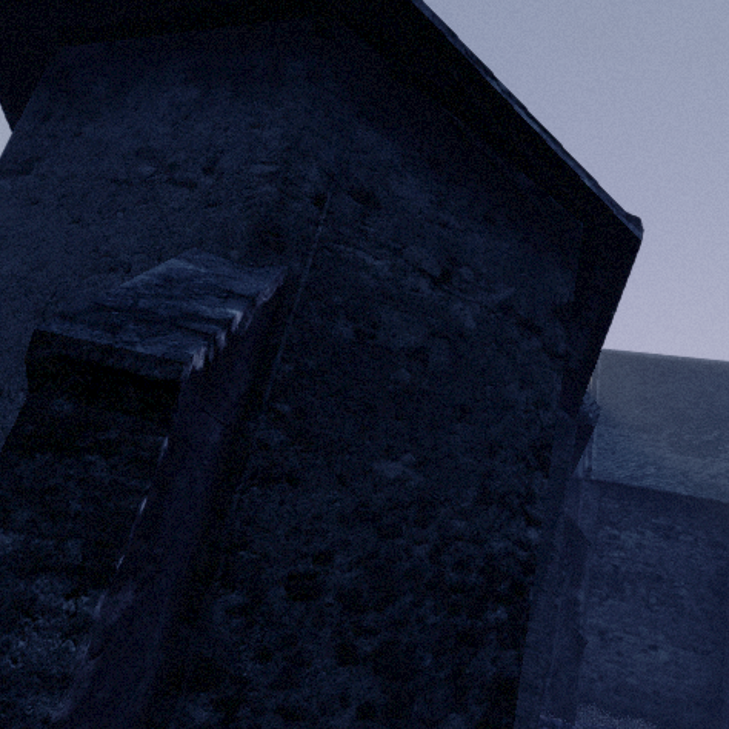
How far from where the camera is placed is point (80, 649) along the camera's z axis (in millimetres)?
1793

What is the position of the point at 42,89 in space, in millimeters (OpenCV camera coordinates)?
(-3024, -2557, 4987)

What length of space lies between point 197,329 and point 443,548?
103 inches

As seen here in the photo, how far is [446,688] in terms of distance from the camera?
362 cm

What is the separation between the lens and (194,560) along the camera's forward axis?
2853 mm

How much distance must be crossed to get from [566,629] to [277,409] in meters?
12.7

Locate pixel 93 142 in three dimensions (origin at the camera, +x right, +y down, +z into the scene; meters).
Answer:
(-2.29, -1.86, 4.43)

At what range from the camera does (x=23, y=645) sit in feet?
5.87

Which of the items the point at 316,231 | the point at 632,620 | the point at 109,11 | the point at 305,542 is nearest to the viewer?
the point at 305,542

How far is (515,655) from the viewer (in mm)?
4033

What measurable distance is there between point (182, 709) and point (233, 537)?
0.98 metres

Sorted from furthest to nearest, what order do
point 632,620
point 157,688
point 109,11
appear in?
point 632,620 → point 109,11 → point 157,688

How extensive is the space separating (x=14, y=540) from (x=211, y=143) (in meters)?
3.14

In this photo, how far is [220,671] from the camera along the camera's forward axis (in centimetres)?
283

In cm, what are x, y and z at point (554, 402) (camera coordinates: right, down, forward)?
(190, 39, 483)

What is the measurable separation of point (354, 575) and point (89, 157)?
4028 mm

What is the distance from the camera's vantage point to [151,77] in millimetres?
4541

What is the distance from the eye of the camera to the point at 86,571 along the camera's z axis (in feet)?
6.19

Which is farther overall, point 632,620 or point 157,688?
point 632,620

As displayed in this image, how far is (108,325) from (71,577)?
1.09 metres

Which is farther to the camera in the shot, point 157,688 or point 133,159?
point 133,159

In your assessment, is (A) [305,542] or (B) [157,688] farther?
(A) [305,542]

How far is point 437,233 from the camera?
436 cm
